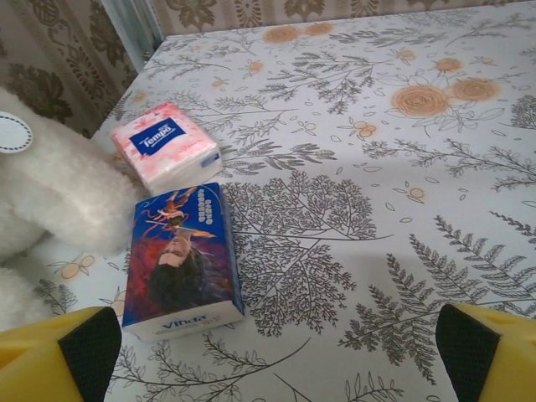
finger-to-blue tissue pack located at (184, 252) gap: 8 centimeters
